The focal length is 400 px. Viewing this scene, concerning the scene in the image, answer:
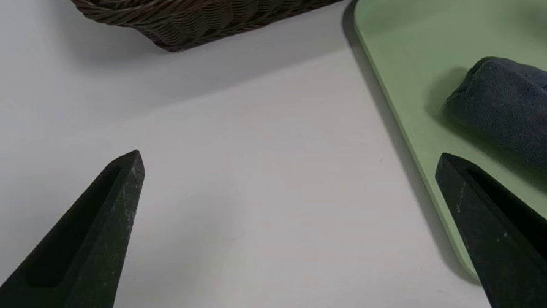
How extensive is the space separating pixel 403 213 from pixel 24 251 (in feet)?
0.985

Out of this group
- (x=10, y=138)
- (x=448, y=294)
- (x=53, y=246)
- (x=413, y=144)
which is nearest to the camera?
(x=53, y=246)

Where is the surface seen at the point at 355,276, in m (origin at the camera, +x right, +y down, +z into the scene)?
(0.060, 0.090, 0.288)

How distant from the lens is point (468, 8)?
363 millimetres

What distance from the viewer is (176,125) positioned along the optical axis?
0.337 m

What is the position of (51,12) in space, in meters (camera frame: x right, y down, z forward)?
(-0.216, -0.137, 0.384)

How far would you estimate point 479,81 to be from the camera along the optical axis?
29.1 centimetres

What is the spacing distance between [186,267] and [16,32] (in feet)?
0.939

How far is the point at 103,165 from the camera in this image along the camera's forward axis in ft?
1.070

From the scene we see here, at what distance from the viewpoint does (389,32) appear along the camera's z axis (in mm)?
357

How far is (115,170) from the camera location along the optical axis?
0.359ft

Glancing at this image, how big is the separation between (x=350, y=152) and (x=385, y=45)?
0.104 m

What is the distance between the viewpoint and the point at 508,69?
11.23 inches

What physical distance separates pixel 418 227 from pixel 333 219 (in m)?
0.064

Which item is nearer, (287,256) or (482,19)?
(287,256)

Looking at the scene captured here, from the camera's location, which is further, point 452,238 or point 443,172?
point 452,238

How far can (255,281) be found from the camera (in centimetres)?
28.9

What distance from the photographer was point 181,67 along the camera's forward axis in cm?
35.6

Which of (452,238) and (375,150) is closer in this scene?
(452,238)

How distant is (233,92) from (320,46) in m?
0.088

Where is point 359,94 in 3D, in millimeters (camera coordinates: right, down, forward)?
(73, -49, 340)

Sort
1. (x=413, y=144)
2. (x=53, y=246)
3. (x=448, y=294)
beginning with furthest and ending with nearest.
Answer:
(x=413, y=144) > (x=448, y=294) > (x=53, y=246)

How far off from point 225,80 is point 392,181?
0.165 metres
